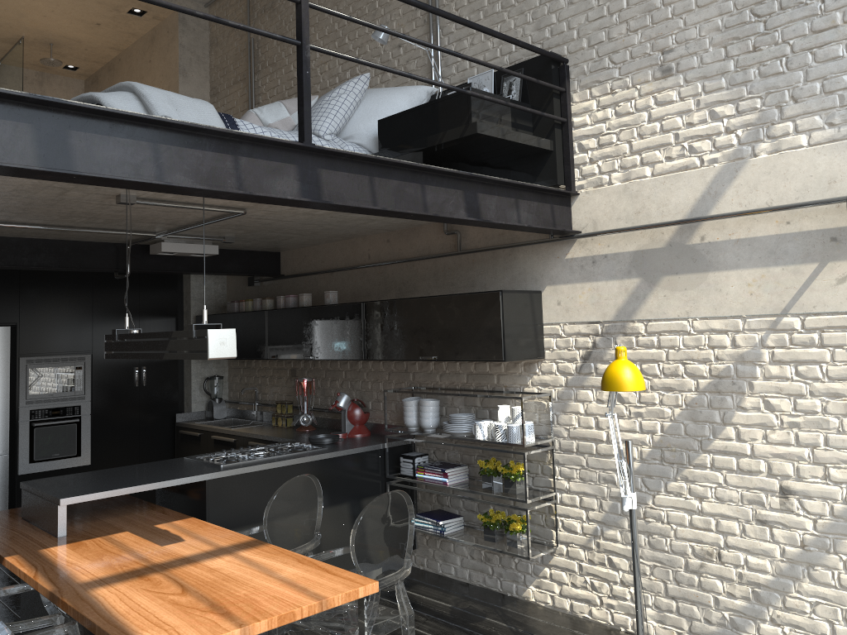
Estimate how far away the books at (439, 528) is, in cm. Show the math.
Endpoints: (414, 527), (462, 530)
True size ≈ 32.0 cm
Size in pixels = sqrt((462 - 414)^2 + (530 - 527)^2) = 48 px
Focal length ≈ 730 px
Depth = focal length * true size / size in pixels = 730 * 32.0 / 48 = 486.7 cm
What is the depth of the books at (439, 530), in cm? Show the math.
Endpoints: (414, 528), (462, 530)
True size ≈ 32.2 cm
Size in pixels = sqrt((462 - 414)^2 + (530 - 528)^2) = 48 px
Depth = focal length * true size / size in pixels = 730 * 32.2 / 48 = 489.7 cm
